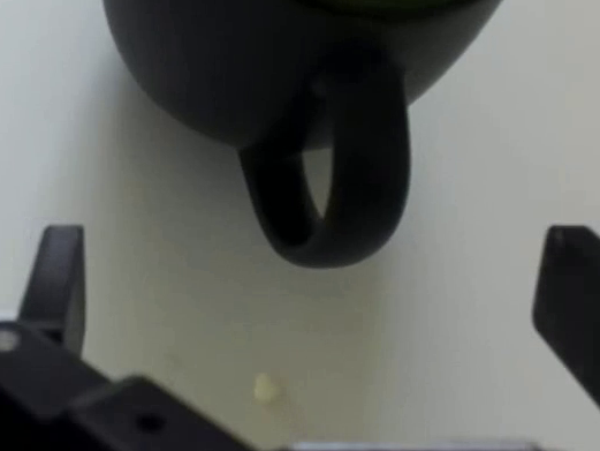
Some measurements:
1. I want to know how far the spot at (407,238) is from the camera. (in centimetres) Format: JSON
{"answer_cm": 29.1}
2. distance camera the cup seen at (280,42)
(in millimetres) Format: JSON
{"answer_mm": 189}
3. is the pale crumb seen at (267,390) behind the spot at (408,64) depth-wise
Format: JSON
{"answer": true}
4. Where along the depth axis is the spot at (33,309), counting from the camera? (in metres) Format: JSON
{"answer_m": 0.122}
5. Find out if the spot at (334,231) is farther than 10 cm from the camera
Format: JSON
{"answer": true}
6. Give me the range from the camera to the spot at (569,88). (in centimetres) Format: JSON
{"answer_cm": 32.4}
